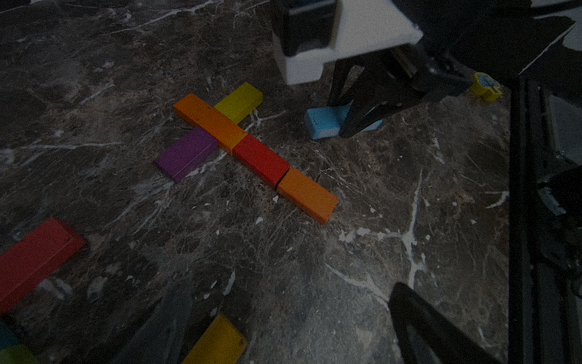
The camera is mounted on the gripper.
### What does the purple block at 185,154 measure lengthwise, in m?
0.059 metres.

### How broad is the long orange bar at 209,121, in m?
0.028 metres.

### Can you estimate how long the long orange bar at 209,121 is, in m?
0.087 metres.

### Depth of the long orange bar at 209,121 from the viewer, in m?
0.235 metres.

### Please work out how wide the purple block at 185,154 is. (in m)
0.032 metres.

